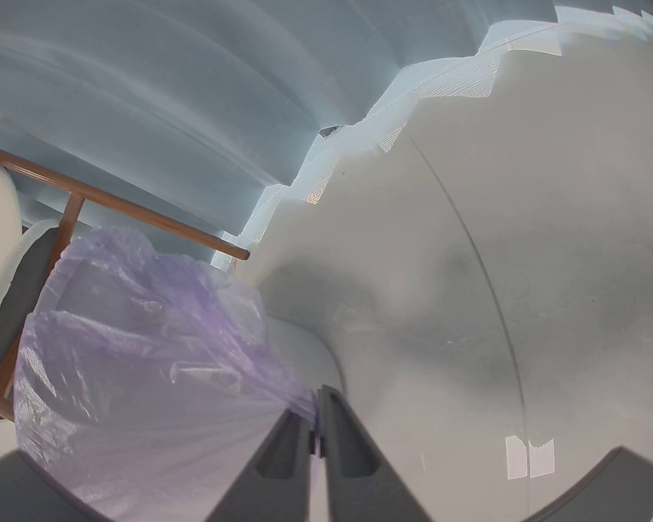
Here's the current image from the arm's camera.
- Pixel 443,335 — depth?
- Its depth is about 16.5 cm.
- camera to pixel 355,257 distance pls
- Maybe 26.8 cm.
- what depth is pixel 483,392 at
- 12.4 cm.
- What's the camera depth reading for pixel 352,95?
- The depth is 28.8 cm.
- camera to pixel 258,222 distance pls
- Somewhere near 52.7 cm.
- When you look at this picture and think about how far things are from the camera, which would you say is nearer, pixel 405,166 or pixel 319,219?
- The nearer one is pixel 405,166.
